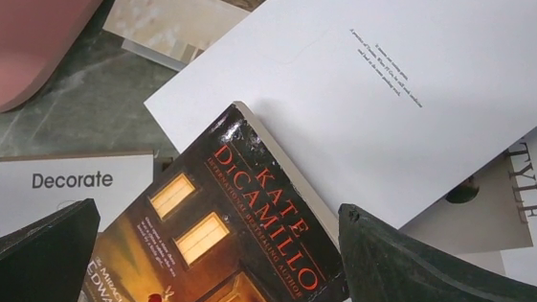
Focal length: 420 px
If the image were mistakenly rotated a full 360 degrees, which side of centre would the plain white book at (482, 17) land on, right or left? Answer: Right
With the camera held level facing north, which way from centre lies the plain white book, east or west? Answer: East
